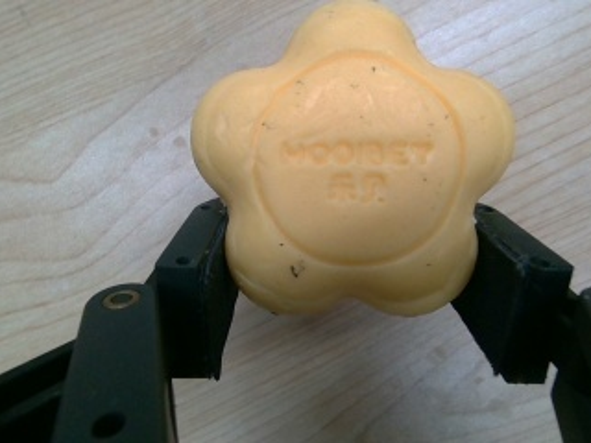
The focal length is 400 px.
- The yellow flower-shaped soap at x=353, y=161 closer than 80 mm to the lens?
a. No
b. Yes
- b.
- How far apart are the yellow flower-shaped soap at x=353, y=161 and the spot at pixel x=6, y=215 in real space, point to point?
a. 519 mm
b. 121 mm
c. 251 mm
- b.
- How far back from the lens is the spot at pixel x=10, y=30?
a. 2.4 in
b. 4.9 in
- b.
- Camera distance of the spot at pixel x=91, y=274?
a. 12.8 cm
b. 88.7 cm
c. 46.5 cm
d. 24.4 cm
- a.
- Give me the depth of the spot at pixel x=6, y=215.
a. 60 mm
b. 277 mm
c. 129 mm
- c.
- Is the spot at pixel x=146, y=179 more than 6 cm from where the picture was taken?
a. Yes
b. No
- a.
